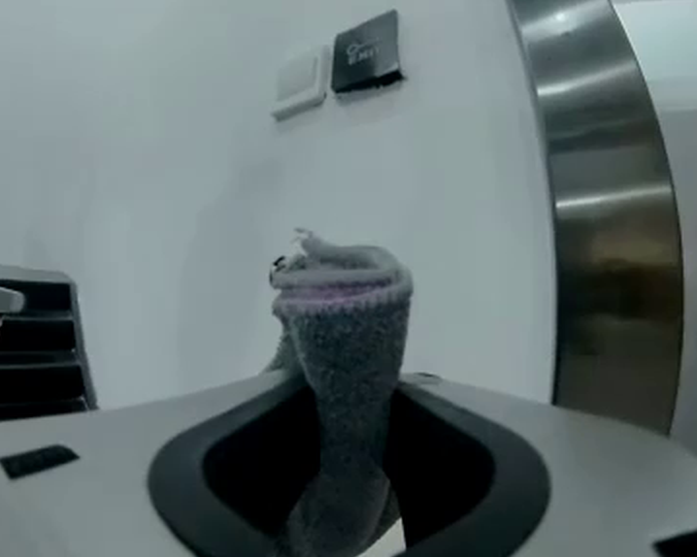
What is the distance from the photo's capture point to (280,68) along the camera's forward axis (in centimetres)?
31.4

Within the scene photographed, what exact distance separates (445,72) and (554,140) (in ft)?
0.413

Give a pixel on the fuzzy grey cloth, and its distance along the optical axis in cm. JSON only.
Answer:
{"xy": [342, 375], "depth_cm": 8.8}

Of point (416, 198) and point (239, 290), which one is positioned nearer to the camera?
point (416, 198)

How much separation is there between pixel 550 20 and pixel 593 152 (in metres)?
0.099

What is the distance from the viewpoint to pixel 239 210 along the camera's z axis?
35.3 centimetres

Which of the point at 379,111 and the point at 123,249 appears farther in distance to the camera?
the point at 123,249

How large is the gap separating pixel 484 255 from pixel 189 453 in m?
0.200

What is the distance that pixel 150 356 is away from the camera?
524 mm

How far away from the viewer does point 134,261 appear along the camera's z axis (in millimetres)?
550

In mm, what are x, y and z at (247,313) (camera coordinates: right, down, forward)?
(-120, 44, 344)

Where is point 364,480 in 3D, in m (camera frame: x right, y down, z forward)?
(0.006, 0.080, 0.108)

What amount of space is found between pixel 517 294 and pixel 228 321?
1.076ft

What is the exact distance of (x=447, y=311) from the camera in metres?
0.211

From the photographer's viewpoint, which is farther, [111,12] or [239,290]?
[111,12]

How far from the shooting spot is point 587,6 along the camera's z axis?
10.9cm

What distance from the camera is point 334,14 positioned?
0.857 feet

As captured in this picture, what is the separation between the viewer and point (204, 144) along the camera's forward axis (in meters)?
0.408
